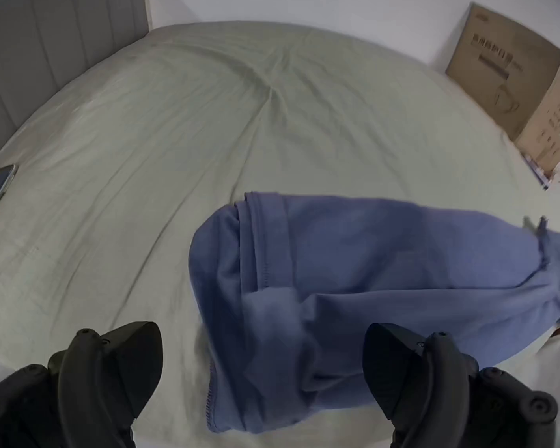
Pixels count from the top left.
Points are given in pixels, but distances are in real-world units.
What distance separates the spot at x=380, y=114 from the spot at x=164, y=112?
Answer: 0.313 m
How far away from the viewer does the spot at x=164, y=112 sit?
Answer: 0.239 m
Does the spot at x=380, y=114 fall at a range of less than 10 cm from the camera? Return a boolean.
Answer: false
